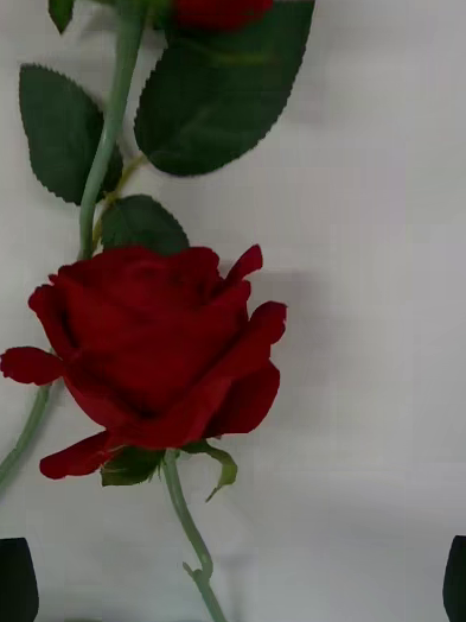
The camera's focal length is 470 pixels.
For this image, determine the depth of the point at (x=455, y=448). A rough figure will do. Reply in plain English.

The point at (x=455, y=448) lies at roughly 183mm from the camera.

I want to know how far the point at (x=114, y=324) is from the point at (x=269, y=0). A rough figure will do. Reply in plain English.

The actual distance between the point at (x=114, y=324) and the point at (x=269, y=0) is close to 93mm.

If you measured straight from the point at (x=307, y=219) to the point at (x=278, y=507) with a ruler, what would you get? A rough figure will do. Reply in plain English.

The direct distance between the point at (x=307, y=219) and the point at (x=278, y=507) works out to 125mm.

